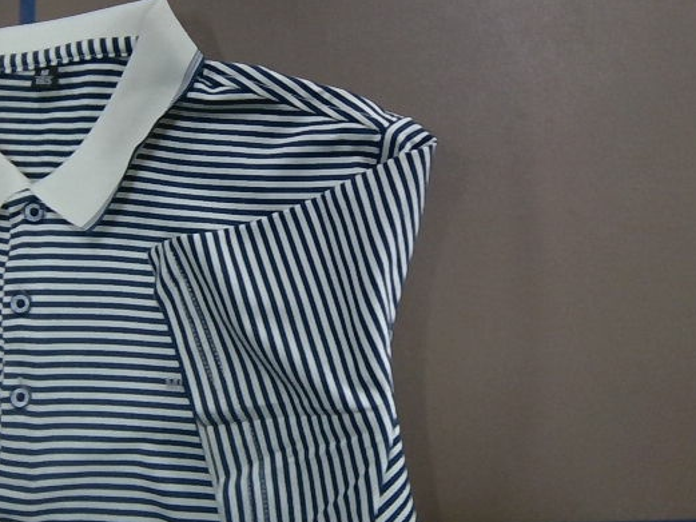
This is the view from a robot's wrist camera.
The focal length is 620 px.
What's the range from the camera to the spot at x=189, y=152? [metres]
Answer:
0.335 metres
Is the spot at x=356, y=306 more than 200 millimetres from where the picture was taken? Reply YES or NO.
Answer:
YES
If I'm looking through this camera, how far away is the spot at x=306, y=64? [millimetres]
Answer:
333 millimetres
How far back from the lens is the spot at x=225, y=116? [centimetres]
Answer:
33.3 centimetres
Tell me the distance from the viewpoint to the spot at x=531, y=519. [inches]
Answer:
11.7 inches
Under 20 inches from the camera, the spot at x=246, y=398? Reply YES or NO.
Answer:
YES
